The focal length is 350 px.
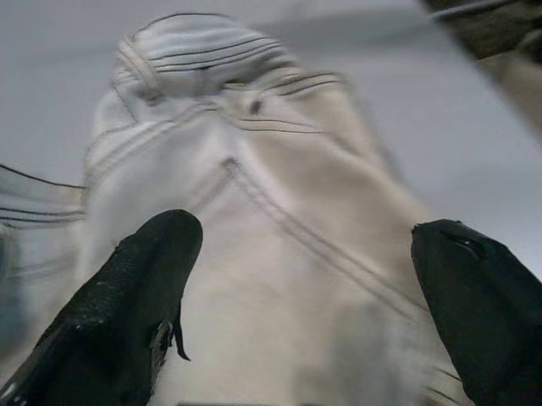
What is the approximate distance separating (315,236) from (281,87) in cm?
10.1

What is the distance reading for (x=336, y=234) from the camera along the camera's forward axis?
169mm

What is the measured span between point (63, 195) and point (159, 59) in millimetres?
140

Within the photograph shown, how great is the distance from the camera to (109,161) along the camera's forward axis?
169mm

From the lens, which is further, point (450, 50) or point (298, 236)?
point (450, 50)

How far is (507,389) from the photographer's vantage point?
2.52 inches

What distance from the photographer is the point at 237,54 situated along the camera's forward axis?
21.2cm

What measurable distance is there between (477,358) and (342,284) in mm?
87

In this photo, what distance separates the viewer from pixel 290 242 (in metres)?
0.177

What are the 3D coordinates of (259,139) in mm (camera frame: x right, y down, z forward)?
(-8, -38, 195)

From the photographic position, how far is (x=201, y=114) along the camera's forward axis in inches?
7.56

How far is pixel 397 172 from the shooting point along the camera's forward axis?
0.677ft

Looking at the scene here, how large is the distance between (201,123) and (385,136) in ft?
0.396

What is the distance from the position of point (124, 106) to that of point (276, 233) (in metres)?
0.113

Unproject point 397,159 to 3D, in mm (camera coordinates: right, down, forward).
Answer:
(78, -29, 214)

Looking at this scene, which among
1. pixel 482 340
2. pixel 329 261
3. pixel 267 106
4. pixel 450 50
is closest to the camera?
pixel 482 340

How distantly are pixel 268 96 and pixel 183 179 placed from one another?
0.259ft

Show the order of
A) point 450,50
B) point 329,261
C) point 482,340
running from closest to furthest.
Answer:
point 482,340 → point 329,261 → point 450,50

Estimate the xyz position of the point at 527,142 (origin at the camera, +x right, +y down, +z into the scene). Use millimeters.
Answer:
(156, -39, 209)

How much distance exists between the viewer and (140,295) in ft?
0.211

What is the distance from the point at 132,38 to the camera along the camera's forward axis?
0.195 m

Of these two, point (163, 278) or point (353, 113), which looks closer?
point (163, 278)
